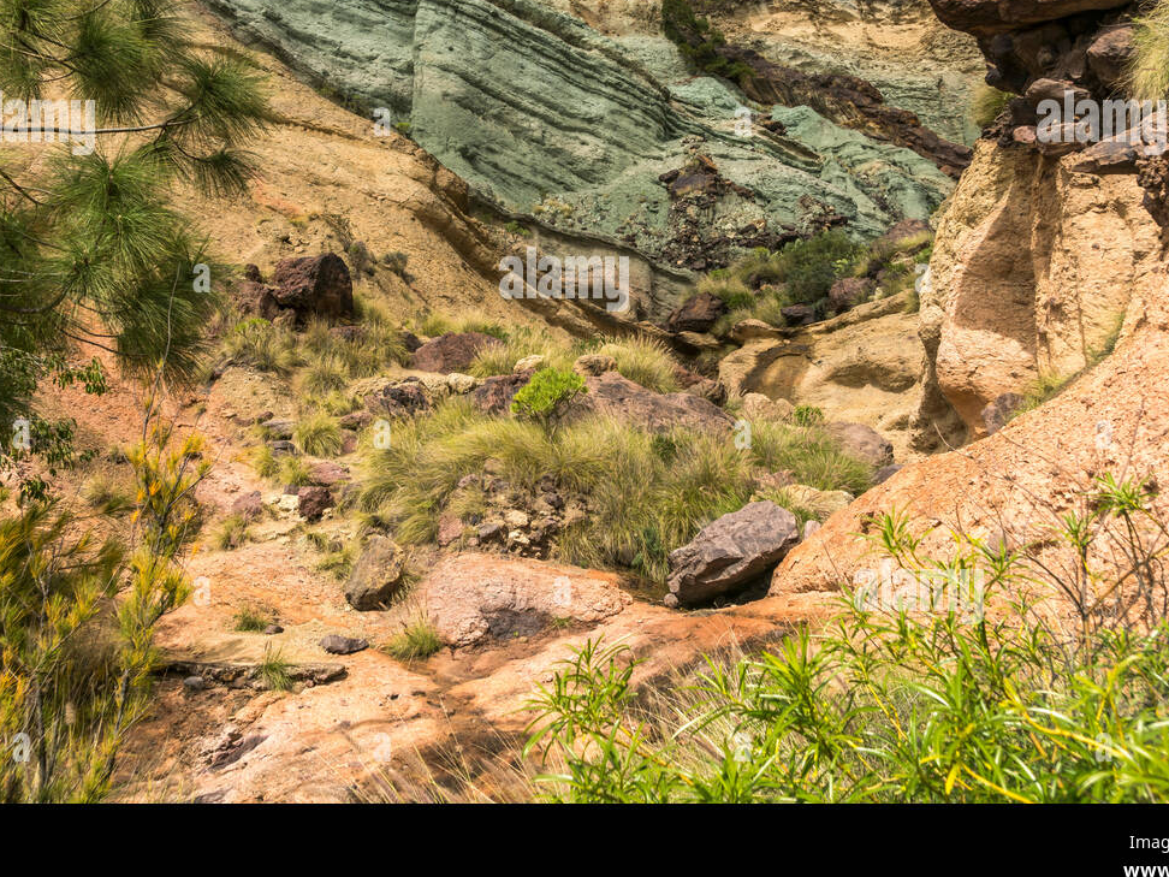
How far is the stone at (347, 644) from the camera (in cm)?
503.5
